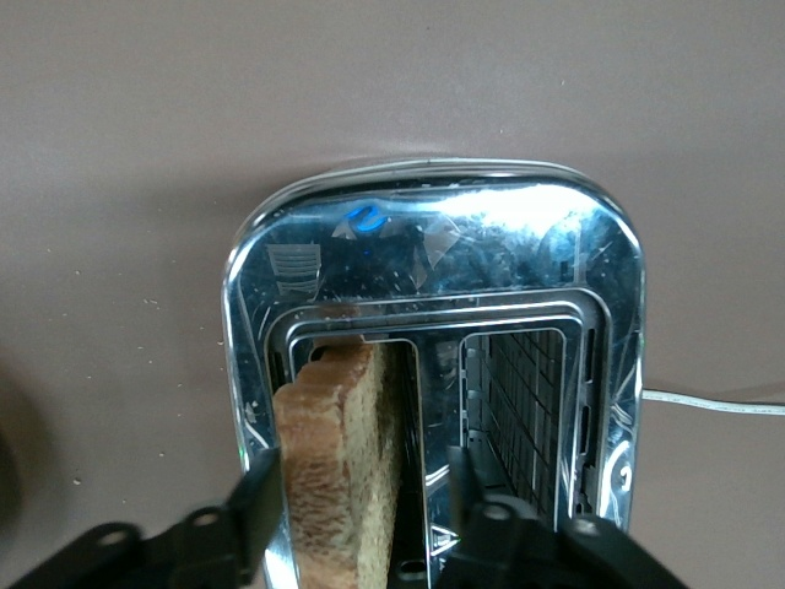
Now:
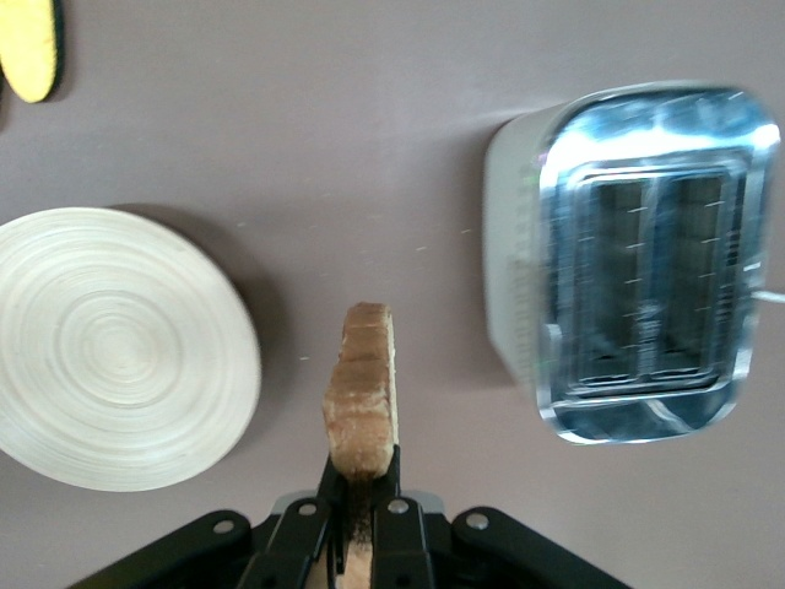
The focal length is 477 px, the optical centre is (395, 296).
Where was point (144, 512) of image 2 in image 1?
out of view
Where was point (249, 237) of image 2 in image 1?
out of view
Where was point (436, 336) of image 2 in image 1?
hidden
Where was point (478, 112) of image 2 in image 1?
[295, 160]
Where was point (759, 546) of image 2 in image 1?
out of view
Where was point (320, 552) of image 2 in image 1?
on the gripper
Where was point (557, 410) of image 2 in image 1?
out of view
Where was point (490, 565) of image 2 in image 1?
on the gripper
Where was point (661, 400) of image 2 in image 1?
out of view
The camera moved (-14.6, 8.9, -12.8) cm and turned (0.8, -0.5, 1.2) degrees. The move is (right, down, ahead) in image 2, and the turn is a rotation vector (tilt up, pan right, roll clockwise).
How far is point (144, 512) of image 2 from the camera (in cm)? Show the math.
In image 1: out of view, so can't triangulate
Estimated depth: about 56.0 cm
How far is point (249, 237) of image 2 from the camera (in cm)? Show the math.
In image 1: out of view, so can't triangulate
Estimated depth: about 47.6 cm
